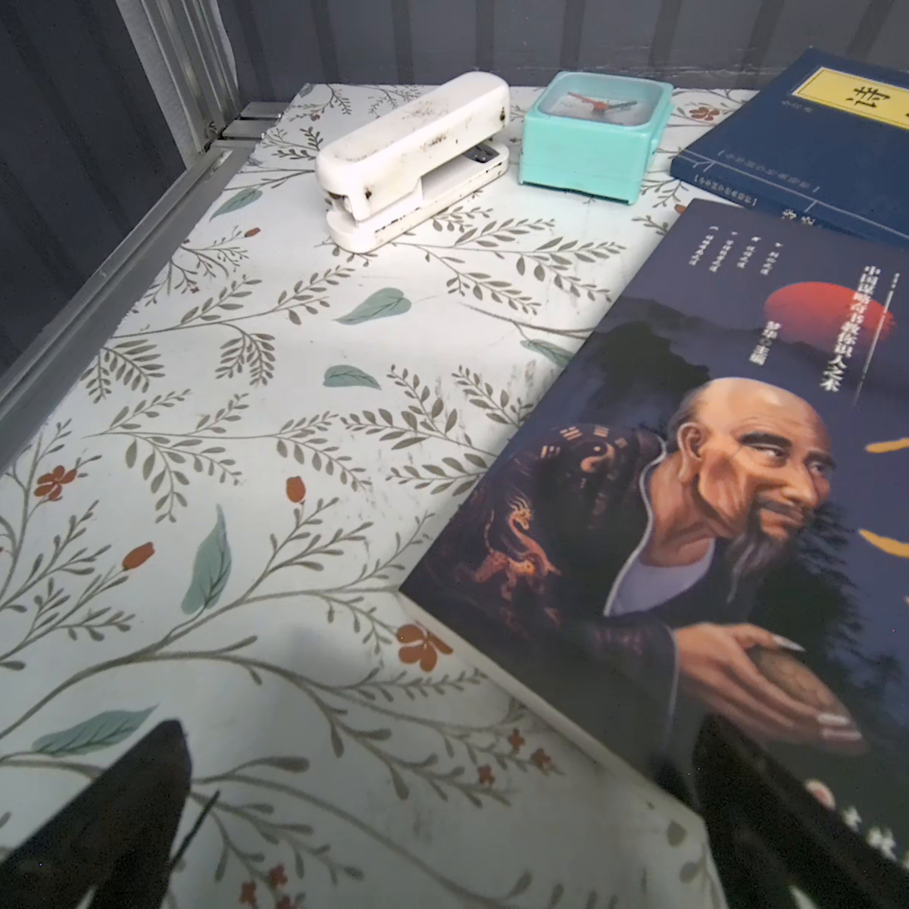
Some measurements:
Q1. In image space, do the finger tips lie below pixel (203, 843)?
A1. No

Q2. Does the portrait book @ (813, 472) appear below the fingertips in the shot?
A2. No

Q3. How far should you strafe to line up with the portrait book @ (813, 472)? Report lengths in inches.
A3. Right 4.2 in

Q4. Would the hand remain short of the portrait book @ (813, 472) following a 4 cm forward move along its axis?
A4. Yes

